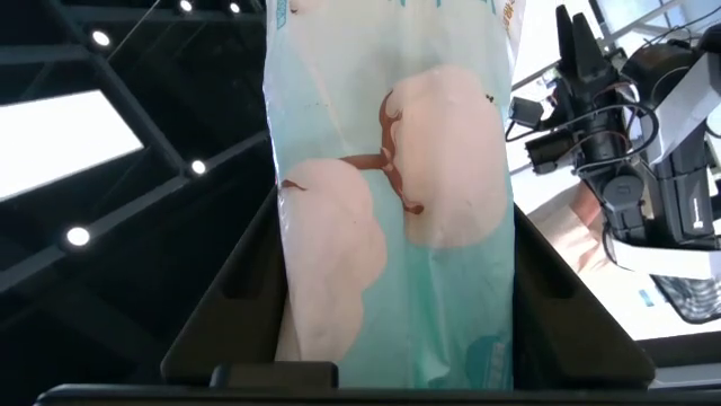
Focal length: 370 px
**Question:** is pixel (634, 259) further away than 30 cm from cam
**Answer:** Yes.

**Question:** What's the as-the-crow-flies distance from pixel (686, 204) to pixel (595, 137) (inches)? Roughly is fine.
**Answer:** 7 in or so.

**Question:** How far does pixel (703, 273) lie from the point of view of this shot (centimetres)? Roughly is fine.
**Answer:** Somewhere near 58 cm.

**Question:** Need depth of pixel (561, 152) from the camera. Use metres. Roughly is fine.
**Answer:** Depth: 0.55 m.

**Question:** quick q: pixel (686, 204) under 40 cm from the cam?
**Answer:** No.

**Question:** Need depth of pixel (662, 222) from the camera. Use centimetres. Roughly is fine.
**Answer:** Somewhere near 58 cm.

